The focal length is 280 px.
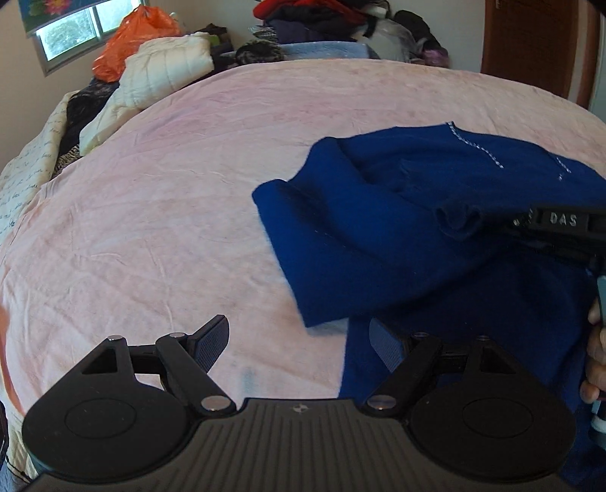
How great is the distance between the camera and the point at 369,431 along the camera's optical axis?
0.050 meters

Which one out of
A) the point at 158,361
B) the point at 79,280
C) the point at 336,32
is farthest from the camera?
the point at 336,32

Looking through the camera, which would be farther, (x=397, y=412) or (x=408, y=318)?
(x=408, y=318)

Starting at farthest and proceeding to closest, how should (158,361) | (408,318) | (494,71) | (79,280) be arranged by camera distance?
(494,71) → (79,280) → (408,318) → (158,361)

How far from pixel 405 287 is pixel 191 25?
311.0cm

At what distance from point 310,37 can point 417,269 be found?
171.1 centimetres

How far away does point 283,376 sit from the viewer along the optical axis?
169 millimetres

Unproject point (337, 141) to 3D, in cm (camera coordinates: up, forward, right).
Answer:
(13.2, 31.9, 4.4)

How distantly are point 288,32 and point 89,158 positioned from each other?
1.455 meters

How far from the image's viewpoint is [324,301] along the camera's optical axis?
0.191m

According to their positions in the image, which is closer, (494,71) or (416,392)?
(416,392)

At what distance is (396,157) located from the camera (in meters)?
0.288

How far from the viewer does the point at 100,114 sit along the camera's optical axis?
0.576 meters

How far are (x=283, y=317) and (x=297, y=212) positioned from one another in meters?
0.089

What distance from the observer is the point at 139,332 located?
0.198 meters

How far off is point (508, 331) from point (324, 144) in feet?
0.866

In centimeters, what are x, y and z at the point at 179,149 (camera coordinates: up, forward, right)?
(15.4, 38.0, -18.2)

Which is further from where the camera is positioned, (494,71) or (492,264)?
(494,71)

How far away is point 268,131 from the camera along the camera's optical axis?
375 mm

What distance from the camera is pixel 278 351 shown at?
0.181m

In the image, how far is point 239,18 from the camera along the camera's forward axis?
192.5 centimetres

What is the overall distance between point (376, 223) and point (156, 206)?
0.798 ft

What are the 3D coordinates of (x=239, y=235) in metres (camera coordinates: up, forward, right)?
(0.015, 0.251, -0.055)
